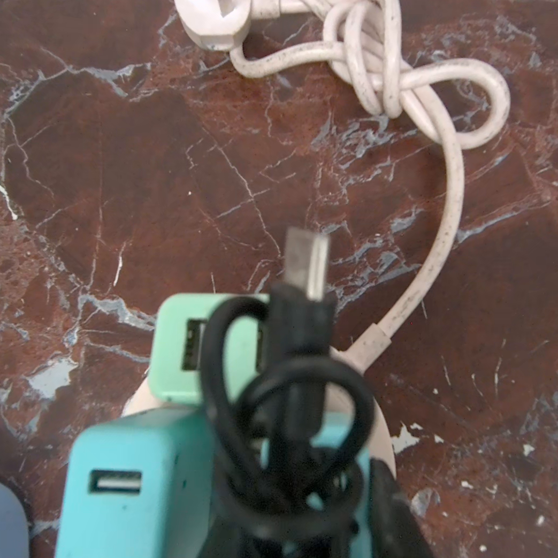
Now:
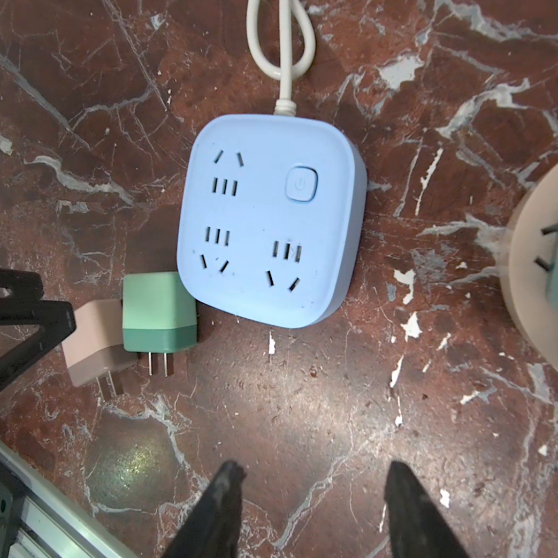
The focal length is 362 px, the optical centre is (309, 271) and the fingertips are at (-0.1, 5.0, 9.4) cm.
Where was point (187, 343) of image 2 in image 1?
out of view
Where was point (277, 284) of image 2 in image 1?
out of view
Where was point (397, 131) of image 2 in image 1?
[61, 448]
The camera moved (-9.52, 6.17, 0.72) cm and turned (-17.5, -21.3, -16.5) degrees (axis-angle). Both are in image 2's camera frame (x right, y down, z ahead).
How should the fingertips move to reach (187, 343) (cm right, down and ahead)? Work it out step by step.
In image 1: out of view, so can't triangulate
Estimated depth: about 22.7 cm
Right of the camera: about -7.6 cm
Down from the camera: about 4.2 cm
From the fingertips = (right, down, depth) - fingertips = (-7.6, 4.2, 22.7) - (-0.1, 5.0, 9.4) = (-7.5, -0.8, 13.3) cm
Would the fingertips close on that exact spot? no
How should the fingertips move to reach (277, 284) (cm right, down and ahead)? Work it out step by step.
In image 1: out of view, so can't triangulate
Estimated depth: about 18.2 cm
Right of the camera = (x - centre x) * depth / focal length = (277 - 309) * 18.2 / 362 = -1.6 cm
Down from the camera = (y - centre y) * depth / focal length = (284 - 271) * 18.2 / 362 = 0.7 cm
From the fingertips = (right, down, depth) - fingertips = (-1.6, 0.7, 18.2) - (-0.1, 5.0, 9.4) = (-1.5, -4.3, 8.8) cm
Would the fingertips close on that exact spot? no
